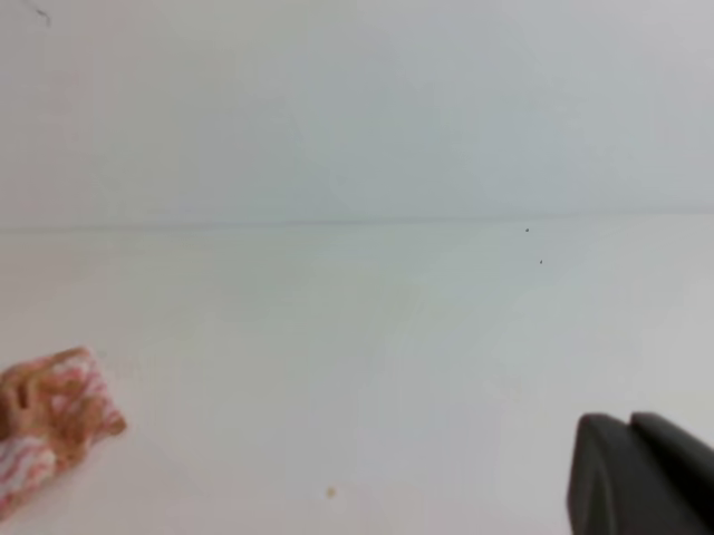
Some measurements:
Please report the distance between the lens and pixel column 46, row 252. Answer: 610 mm
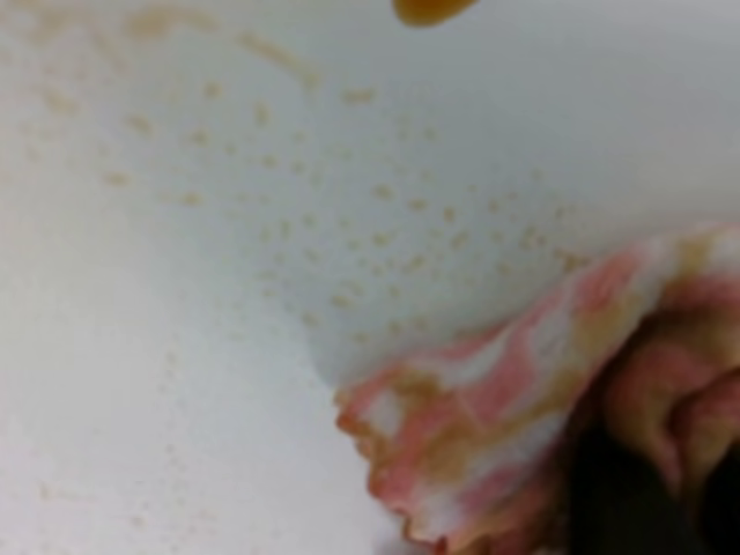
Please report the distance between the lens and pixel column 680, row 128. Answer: 116 mm
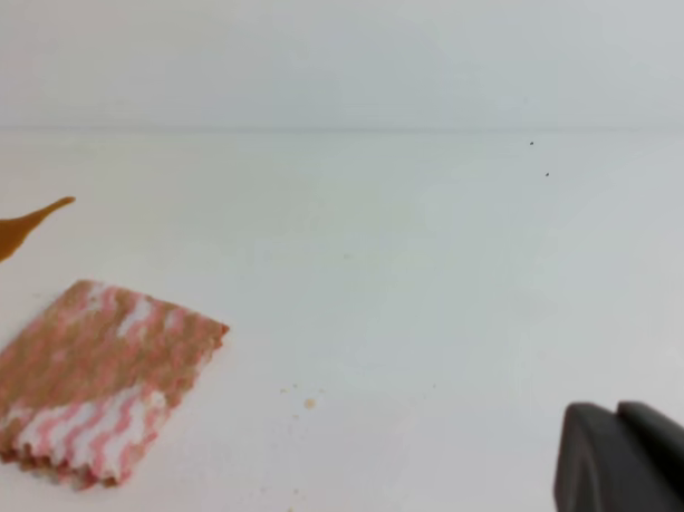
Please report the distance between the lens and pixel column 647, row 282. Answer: 490 mm
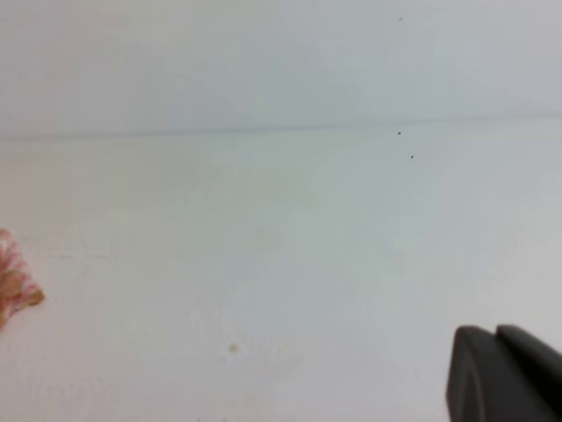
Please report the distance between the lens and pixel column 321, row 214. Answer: 503 mm
